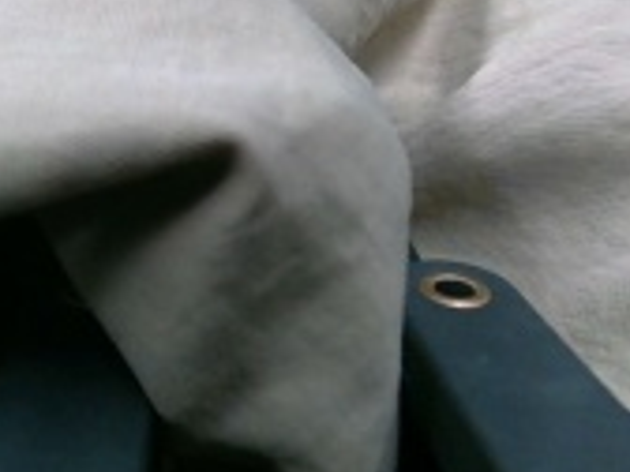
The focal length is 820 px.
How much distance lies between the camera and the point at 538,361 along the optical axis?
0.07m

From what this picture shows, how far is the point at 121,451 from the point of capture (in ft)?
0.20

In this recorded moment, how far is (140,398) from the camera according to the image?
2.62 inches

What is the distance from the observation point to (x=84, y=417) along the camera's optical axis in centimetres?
6.3

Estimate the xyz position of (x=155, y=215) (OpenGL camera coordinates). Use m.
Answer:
(-0.013, 0.002, -0.065)

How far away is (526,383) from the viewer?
0.237ft

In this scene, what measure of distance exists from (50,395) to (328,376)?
0.075 feet

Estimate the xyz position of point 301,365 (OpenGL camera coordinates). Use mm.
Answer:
(-1, -11, -68)

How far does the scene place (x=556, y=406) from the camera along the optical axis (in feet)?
0.23

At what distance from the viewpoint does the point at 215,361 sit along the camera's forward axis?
6.6cm

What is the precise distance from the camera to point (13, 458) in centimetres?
5.8

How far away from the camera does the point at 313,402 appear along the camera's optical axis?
0.07m

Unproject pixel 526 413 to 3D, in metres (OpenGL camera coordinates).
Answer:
(0.016, -0.014, -0.068)
